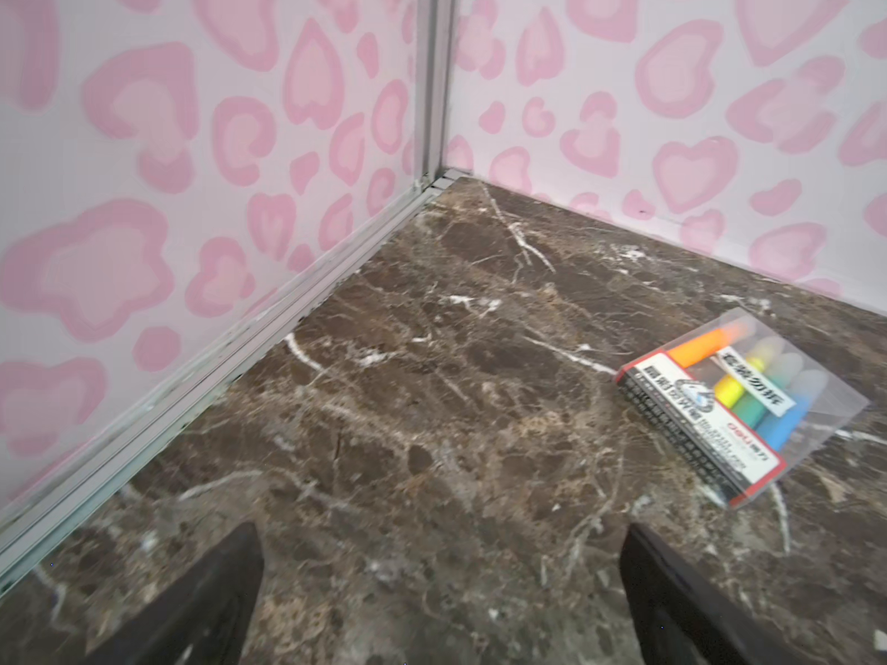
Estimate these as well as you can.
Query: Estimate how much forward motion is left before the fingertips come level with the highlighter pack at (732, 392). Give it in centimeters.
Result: 14.2 cm.
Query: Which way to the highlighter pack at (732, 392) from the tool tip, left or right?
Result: Right.
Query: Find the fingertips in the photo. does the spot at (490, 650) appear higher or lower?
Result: Lower.
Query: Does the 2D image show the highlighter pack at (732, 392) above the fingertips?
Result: Yes.
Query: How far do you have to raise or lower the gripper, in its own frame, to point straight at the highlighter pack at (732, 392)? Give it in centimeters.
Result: Down: 5.9 cm.
